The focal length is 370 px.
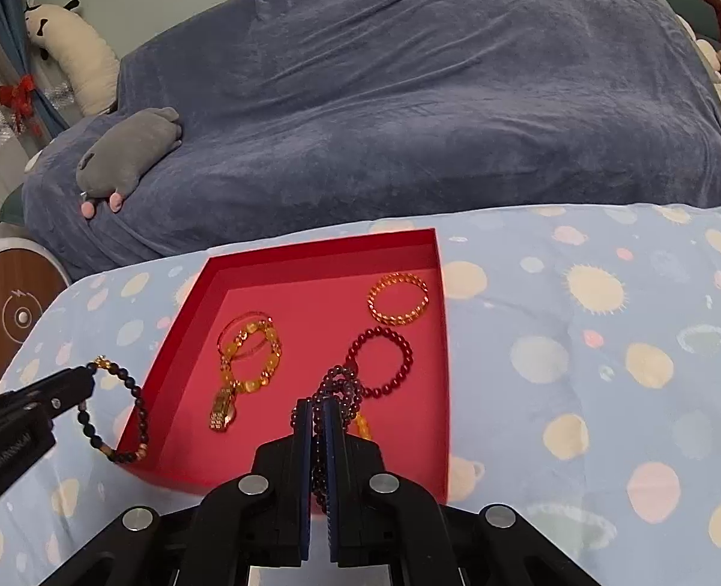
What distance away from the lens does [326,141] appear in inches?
32.85

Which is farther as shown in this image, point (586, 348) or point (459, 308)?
point (459, 308)

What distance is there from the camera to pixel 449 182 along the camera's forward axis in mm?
797

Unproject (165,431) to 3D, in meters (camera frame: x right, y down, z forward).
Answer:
(-0.172, 0.123, 0.282)

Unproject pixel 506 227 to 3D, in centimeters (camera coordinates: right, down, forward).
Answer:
(16.9, -7.6, 40.0)

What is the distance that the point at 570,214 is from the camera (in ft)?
1.305

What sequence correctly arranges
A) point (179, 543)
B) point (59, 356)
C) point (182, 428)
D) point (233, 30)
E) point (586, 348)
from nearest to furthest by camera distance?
point (179, 543) → point (586, 348) → point (182, 428) → point (59, 356) → point (233, 30)

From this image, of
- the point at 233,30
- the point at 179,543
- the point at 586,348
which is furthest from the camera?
the point at 233,30

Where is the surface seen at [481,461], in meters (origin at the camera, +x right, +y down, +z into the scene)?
(0.085, 0.111, 0.224)

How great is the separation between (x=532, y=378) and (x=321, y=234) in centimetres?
30.3

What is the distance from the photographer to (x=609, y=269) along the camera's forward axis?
32.1 centimetres

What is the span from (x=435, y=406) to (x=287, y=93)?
1.129m

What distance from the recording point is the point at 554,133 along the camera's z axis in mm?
720

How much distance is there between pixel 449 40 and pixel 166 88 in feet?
3.520

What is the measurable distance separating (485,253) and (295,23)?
3.717 ft

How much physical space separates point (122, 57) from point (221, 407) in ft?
5.969

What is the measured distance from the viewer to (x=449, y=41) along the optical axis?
92.4cm

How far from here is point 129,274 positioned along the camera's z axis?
1.697 feet

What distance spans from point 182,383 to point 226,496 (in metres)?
0.289

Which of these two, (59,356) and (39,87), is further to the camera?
(39,87)

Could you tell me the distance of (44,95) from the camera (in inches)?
41.40

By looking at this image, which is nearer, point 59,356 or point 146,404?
point 146,404

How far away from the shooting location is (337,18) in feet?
3.211
